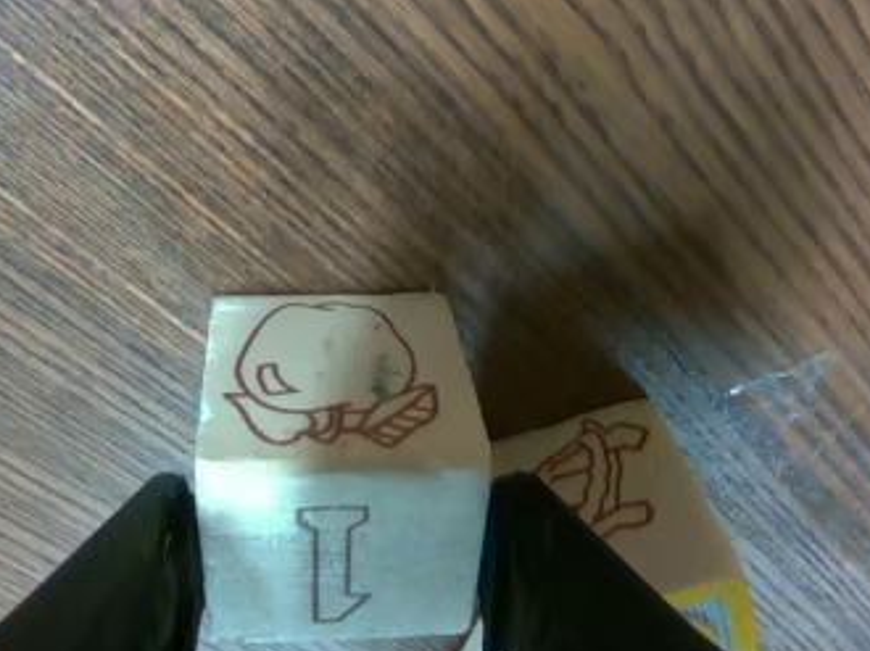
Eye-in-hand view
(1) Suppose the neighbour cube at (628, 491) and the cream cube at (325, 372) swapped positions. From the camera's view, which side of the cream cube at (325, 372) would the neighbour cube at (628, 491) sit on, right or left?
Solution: left
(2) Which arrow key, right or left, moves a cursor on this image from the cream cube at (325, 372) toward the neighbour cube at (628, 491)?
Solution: right
